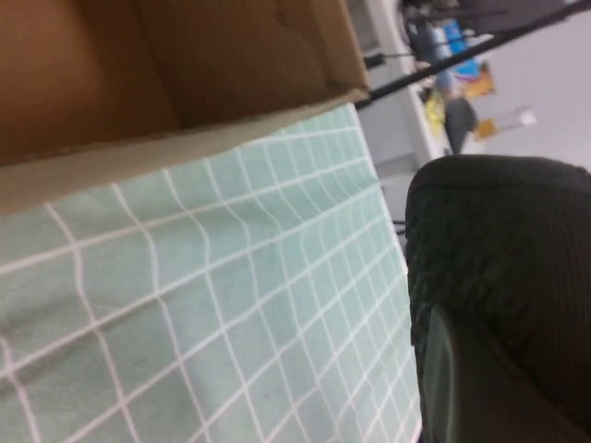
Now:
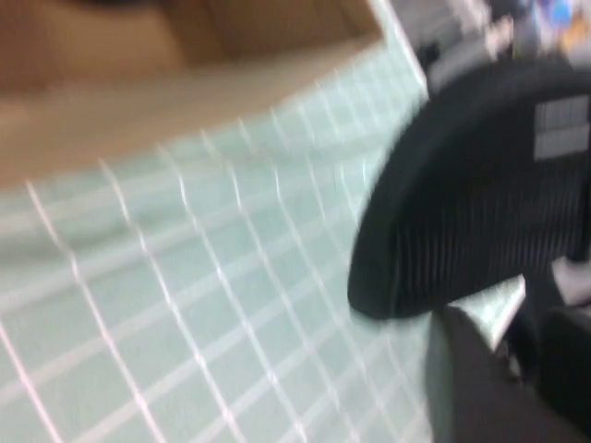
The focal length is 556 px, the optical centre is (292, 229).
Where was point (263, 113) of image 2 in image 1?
[197, 165]
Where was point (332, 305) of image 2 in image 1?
[259, 421]
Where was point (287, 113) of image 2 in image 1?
[224, 164]
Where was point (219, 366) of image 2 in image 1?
out of view
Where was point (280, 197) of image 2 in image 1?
[208, 276]
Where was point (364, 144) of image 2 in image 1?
[303, 205]
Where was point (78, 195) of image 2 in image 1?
out of view
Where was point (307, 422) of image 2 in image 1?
out of view
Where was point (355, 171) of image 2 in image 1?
[293, 239]
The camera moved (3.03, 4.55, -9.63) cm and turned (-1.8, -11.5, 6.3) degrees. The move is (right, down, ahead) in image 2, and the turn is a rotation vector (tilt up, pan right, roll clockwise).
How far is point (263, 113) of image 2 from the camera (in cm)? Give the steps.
In image 1: (197, 165)
Lens distortion: small
With the camera's turn undone = (197, 165) rotated by (1.8, 11.5, -6.3) degrees = (302, 153)
Shift in y = 153 - 113 = 40 px
Pixels from centre = 153 - 229 = -76 px
Depth = (focal length · move down - pixels from centre · move ahead) / shift = (556 · 4.55 - (-76) · (-9.63)) / 40 = (2529.8 - 731.88) / 40 = 1797.92 / 40 = 44.9 cm
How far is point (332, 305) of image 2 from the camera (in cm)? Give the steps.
In image 1: (259, 421)
Lens distortion: small
With the camera's turn undone = (259, 421) rotated by (1.8, 11.5, -6.3) degrees = (391, 400)
Shift in y = 400 - 305 = 95 px
Pixels from centre = 400 - 229 = 171 px
Depth = (focal length · move down - pixels from centre · move ahead) / shift = (556 · 4.55 - 171 · (-9.63)) / 95 = (2529.8 - (-1646.73)) / 95 = 4176.53 / 95 = 44.0 cm
